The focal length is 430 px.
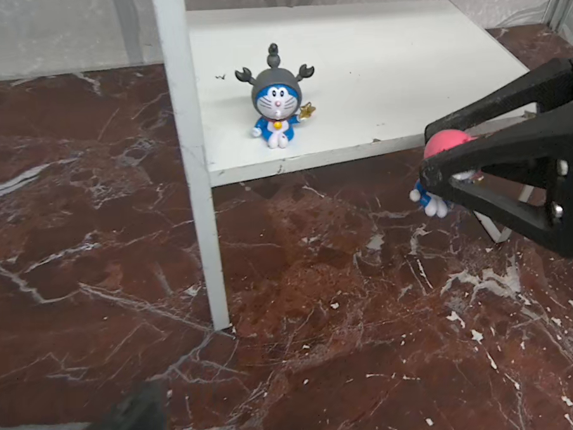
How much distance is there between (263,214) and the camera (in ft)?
1.49

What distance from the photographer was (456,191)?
0.19 meters

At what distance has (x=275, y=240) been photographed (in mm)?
434

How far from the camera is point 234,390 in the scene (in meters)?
0.35

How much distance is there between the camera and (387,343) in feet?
1.20

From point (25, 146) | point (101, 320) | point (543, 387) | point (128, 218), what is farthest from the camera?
point (25, 146)

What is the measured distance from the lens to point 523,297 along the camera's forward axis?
15.10 inches

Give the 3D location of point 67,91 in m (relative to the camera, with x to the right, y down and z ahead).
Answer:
(-0.265, -0.147, 0.585)

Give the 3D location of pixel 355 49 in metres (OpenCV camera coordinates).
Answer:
(0.060, -0.132, 0.350)

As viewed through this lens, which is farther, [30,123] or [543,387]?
[30,123]

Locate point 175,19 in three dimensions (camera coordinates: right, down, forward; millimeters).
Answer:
(-46, -79, 188)

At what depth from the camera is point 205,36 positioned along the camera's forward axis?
0.35 meters

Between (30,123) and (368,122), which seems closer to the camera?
(368,122)

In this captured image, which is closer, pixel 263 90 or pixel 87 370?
pixel 263 90

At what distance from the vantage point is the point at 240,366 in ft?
1.18

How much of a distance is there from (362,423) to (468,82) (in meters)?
0.26

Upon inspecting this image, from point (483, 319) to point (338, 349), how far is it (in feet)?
0.44

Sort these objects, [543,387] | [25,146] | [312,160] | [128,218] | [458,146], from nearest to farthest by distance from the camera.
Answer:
[458,146]
[312,160]
[543,387]
[128,218]
[25,146]

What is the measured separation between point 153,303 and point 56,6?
0.41 metres

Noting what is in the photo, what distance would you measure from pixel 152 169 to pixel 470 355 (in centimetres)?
36.7

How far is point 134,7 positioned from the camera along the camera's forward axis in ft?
2.00

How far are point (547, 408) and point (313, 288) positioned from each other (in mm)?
213

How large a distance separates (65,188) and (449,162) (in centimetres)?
41.3
